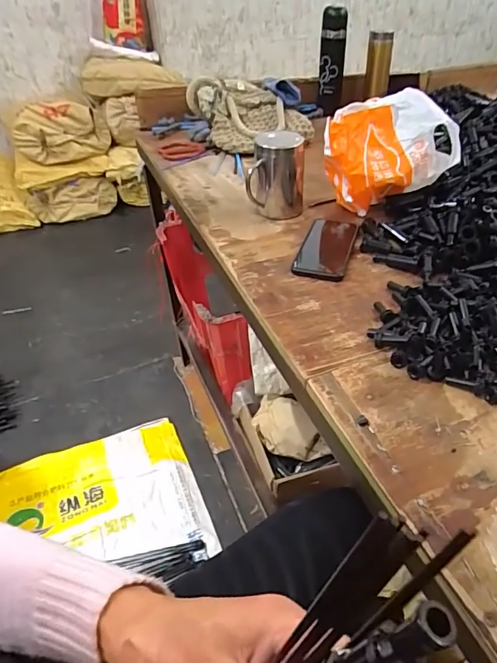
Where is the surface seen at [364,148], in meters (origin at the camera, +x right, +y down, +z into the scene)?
(0.174, -0.271, 0.666)

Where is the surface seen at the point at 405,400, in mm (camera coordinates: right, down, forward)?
(160, 70, 446)

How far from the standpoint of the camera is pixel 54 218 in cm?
224.7

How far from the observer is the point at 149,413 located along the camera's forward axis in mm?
1390

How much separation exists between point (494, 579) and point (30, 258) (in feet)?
6.947

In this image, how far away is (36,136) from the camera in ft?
6.644

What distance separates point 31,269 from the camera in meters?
2.007

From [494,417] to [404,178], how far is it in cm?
40.5

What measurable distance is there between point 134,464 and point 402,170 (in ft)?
3.196

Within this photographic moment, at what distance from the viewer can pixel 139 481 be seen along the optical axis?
120.0cm

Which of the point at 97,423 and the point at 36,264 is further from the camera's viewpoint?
the point at 36,264

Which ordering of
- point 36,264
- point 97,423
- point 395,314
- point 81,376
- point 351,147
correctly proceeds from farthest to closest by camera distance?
point 36,264 > point 81,376 > point 97,423 > point 351,147 > point 395,314

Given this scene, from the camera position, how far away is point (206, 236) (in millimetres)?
720

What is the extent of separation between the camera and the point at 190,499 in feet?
3.831

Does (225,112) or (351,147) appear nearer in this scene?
(351,147)

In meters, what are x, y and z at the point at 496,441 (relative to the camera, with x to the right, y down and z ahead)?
(0.233, 0.103, 0.403)

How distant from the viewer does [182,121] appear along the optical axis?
3.561 ft

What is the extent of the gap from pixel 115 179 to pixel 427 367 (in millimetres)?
2047

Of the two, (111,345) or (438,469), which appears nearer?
(438,469)

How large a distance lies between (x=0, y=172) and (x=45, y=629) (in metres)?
2.339

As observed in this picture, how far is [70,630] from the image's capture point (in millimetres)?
253

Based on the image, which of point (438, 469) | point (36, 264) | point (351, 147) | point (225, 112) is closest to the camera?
point (438, 469)

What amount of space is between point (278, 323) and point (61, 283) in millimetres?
1526
